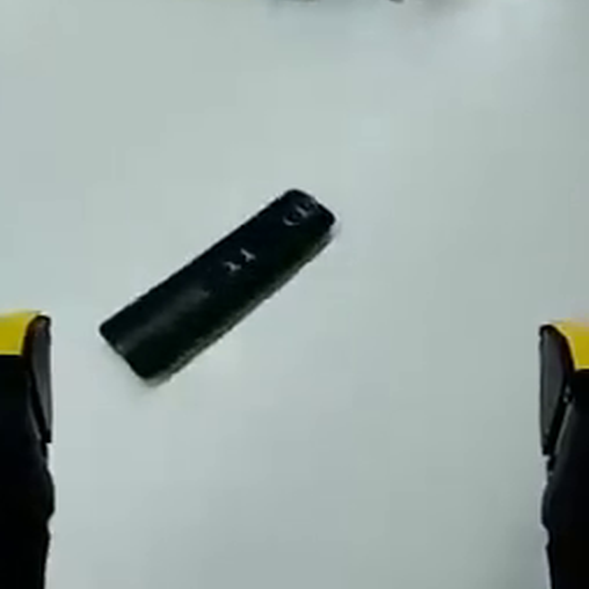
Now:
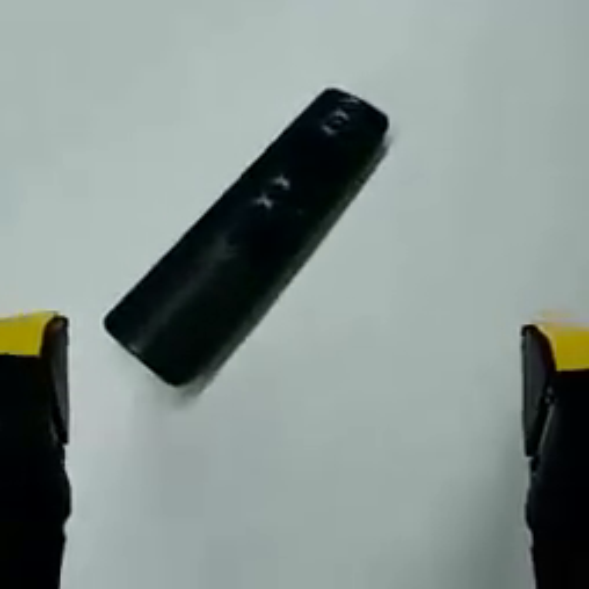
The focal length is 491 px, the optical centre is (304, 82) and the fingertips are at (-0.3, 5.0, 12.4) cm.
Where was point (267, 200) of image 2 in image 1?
[233, 265]
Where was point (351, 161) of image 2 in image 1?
[301, 244]
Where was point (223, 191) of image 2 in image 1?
[203, 254]
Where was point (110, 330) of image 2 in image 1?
[104, 332]
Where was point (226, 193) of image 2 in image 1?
[202, 255]
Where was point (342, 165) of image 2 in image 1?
[293, 247]
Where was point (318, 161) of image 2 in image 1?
[275, 242]
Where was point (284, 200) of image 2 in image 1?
[245, 266]
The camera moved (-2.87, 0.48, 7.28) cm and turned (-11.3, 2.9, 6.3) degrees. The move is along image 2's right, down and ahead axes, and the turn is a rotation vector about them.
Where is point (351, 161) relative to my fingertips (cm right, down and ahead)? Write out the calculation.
In image 1: (301, 244)
Lens distortion: small
Corrected for the turn = (301, 244) rotated by (11.3, -2.9, -6.3) degrees = (289, 143)
Disparity in x = 289 − 351 = -62 px
Pixels from centre = 289 − 304 = -15 px
Depth = (focal length × move right − pixels from centre × move ahead) / disparity = (491 × (-2.87) − (-15) × 7.28) / (-62) = (-1409.17 − (-109.2)) / (-62) = -1299.97 / (-62) = 21.0 cm
Right of the camera = (x − centre x) × depth / focal length = (351 − 304) × 21.0 / 491 = 2.0 cm
Down from the camera = (y − centre y) × depth / focal length = (161 − 82) × 21.0 / 491 = 3.4 cm
Offset = (right, down, depth) − fingertips = (2.0, 3.4, 21.0) − (-0.3, 5.0, 12.4) = (2.3, -1.6, 8.6) cm
Would closing now pinch that exact spot? no
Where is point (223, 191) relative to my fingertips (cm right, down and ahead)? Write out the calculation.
In image 1: (203, 254)
Lens distortion: too large to triangulate
Depth ≈ 20.6 cm
Right of the camera ≈ -3.5 cm
Down from the camera ≈ 4.7 cm
Offset = (right, down, depth) − fingertips = (-3.5, 4.7, 20.6) − (-0.3, 5.0, 12.4) = (-3.2, -0.3, 8.2) cm
Would closing now pinch that exact spot? no
